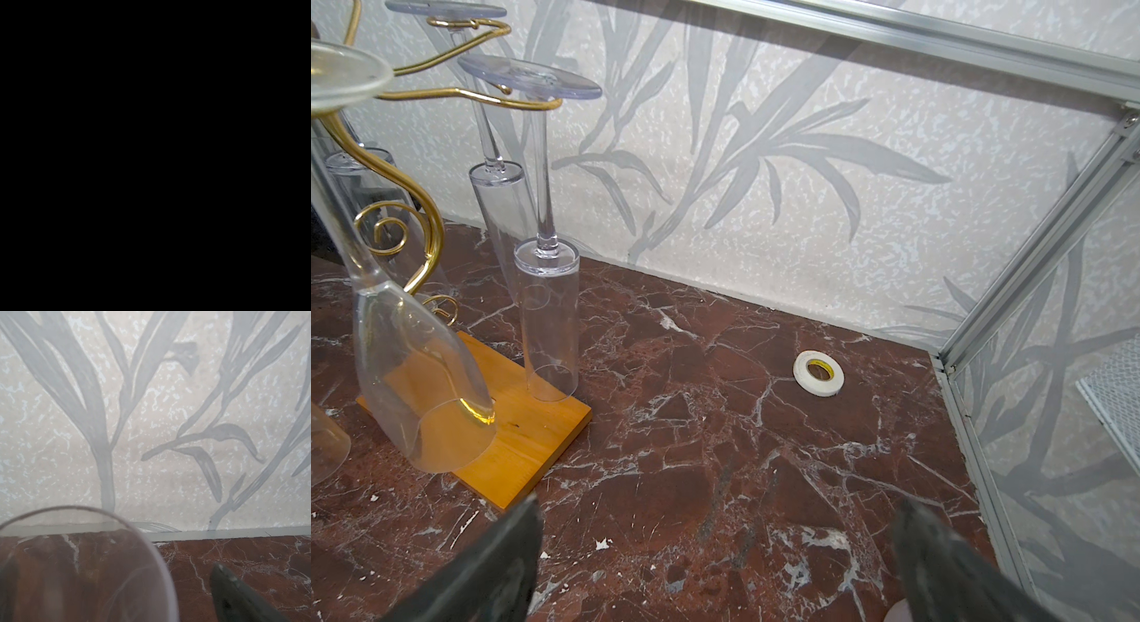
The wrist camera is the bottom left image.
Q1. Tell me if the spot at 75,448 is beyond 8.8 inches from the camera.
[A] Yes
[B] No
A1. [A]

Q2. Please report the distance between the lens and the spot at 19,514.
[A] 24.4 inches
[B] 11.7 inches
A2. [B]

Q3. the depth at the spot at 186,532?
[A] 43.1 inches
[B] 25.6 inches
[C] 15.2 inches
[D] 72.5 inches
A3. [C]

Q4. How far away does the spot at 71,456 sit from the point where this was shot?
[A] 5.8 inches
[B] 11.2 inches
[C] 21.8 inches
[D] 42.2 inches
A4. [B]

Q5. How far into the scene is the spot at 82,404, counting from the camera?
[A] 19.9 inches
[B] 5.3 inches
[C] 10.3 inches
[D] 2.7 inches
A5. [C]

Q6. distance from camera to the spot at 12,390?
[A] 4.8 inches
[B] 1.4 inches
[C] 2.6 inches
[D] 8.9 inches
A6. [D]

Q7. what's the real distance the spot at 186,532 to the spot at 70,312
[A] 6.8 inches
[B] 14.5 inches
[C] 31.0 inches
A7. [B]

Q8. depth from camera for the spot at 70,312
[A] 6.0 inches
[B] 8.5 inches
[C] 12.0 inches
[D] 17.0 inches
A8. [B]

